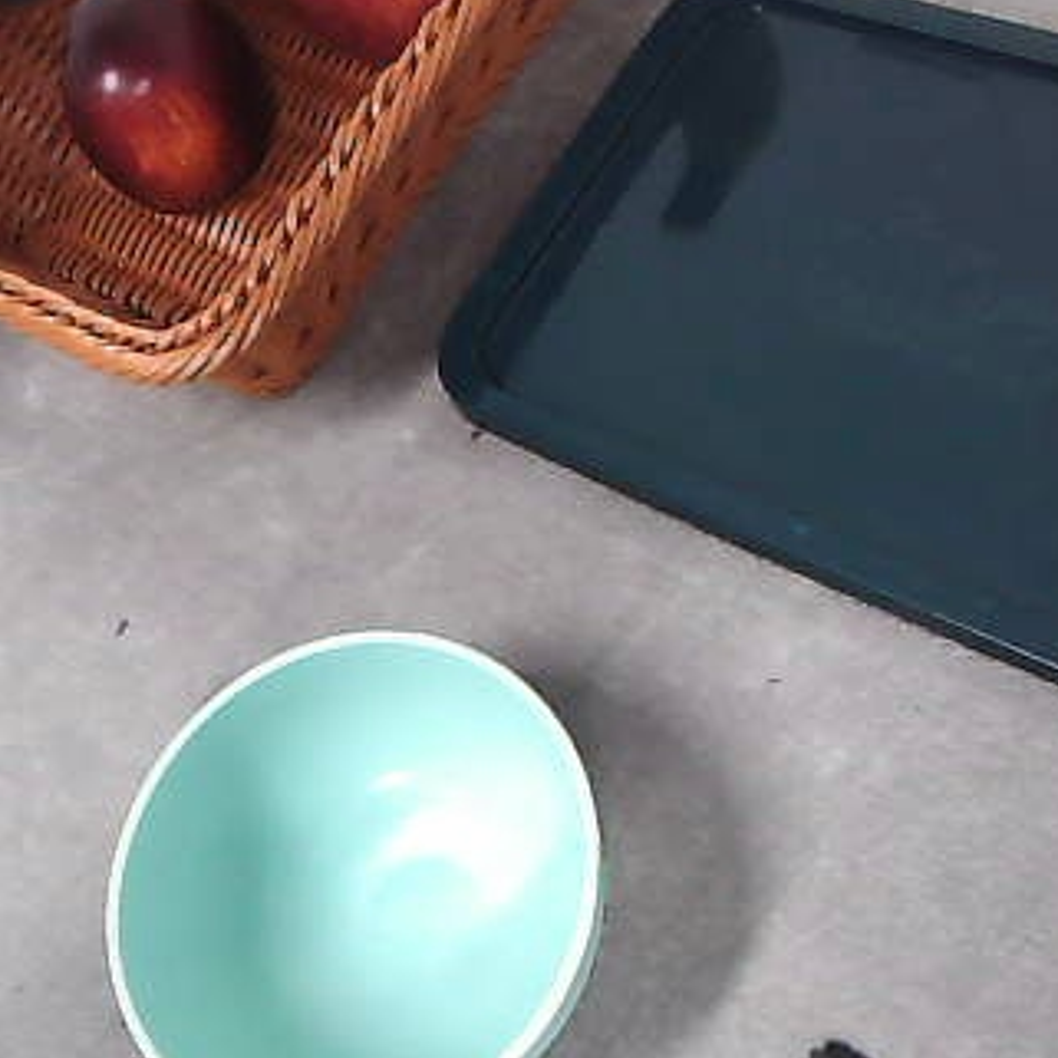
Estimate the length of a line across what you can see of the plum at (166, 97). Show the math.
Real span ≈ 6.5 cm
Opposite edges: (64, 97), (268, 97)
Apparent span = 268 - 64 = 204 px
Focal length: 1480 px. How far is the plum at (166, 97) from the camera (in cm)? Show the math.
Depth = focal length * real span / apparent span = 1480 * 6.5 / 204 = 47.2 cm
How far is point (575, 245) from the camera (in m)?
0.437
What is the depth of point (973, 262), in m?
0.386
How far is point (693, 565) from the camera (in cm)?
38.9
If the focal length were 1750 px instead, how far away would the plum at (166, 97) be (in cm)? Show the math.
Depth = focal length * real span / apparent span = 1750 * 6.5 / 204 = 55.8 cm
